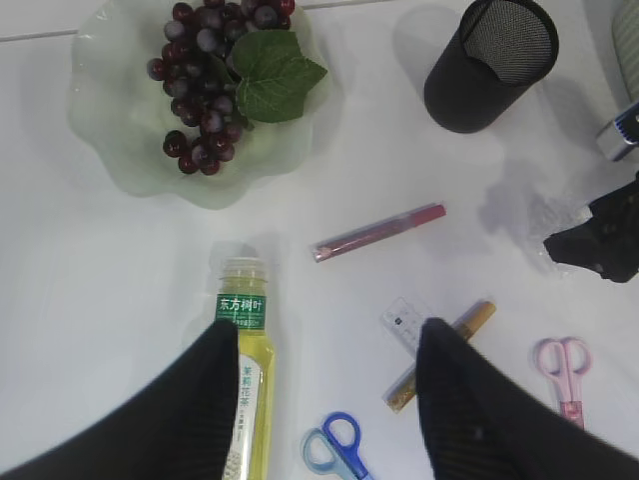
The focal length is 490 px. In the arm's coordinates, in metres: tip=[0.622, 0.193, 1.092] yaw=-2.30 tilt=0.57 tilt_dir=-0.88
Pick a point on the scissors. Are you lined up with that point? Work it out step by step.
Scissors: pixel (346, 465)
Where the gripper would land: (289, 329)
Error right in the image ~ 0.050 m
Error up in the image ~ -0.110 m
Image right, in the arm's axes = (cos(yaw), sin(yaw)) = (cos(-2.30), sin(-2.30)) = (-0.666, -0.746)
Image up, in the arm's axes = (-sin(yaw), cos(yaw)) = (0.746, -0.666)
Move = error right * image right + error up * image up = 0.050 * (-0.666, -0.746) + (-0.110) * (0.746, -0.666) = (-0.115, 0.036) m
New position = tip + move = (0.622, 0.193) + (-0.115, 0.036) = (0.507, 0.229) m
Distance to move = sqrt((-0.115)**2 + 0.036**2) = 0.121 m
Lined up (within 0.02 m)? 0.121 >= 0.02, so no
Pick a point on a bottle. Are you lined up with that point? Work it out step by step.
Bottle: pixel (243, 294)
Where the gripper would land: (289, 329)
Error right in the image ~ -0.039 m
Error up in the image ~ 0.028 m
Image right, in the arm's axes = (cos(yaw), sin(yaw)) = (cos(-2.30), sin(-2.30)) = (-0.666, -0.746)
Image up, in the arm's axes = (-sin(yaw), cos(yaw)) = (0.746, -0.666)
Move = error right * image right + error up * image up = -0.039 * (-0.666, -0.746) + 0.028 * (0.746, -0.666) = (0.047, 0.010) m
New position = tip + move = (0.622, 0.193) + (0.047, 0.010) = (0.669, 0.203) m
Distance to move = sqrt(0.047**2 + 0.010**2) = 0.048 m
Lined up (within 0.02 m)? 0.048 >= 0.02, so no
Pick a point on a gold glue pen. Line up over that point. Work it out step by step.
Gold glue pen: pixel (404, 389)
Where the gripper would land: (289, 329)
Error right in the image ~ 0.102 m
Error up in the image ~ -0.050 m
Image right, in the arm's axes = (cos(yaw), sin(yaw)) = (cos(-2.30), sin(-2.30)) = (-0.666, -0.746)
Image up, in the arm's axes = (-sin(yaw), cos(yaw)) = (0.746, -0.666)
Move = error right * image right + error up * image up = 0.102 * (-0.666, -0.746) + (-0.050) * (0.746, -0.666) = (-0.105, -0.043) m
New position = tip + move = (0.622, 0.193) + (-0.105, -0.043) = (0.517, 0.150) m
Distance to move = sqrt((-0.105)**2 + (-0.043)**2) = 0.113 m
Lined up to begin with (within 0.02 m)? 0.113 >= 0.02, so no
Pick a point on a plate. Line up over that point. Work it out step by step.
Plate: pixel (121, 114)
Where the gripper would land: (289, 329)
Error right in the image ~ -0.156 m
Error up in the image ~ 0.190 m
Image right, in the arm's axes = (cos(yaw), sin(yaw)) = (cos(-2.30), sin(-2.30)) = (-0.666, -0.746)
Image up, in the arm's axes = (-sin(yaw), cos(yaw)) = (0.746, -0.666)
Move = error right * image right + error up * image up = -0.156 * (-0.666, -0.746) + 0.190 * (0.746, -0.666) = (0.246, -0.010) m
New position = tip + move = (0.622, 0.193) + (0.246, -0.010) = (0.868, 0.183) m
Distance to move = sqrt(0.246**2 + (-0.010)**2) = 0.246 m
Lined up to begin with (within 0.02 m)? 0.246 >= 0.02, so no
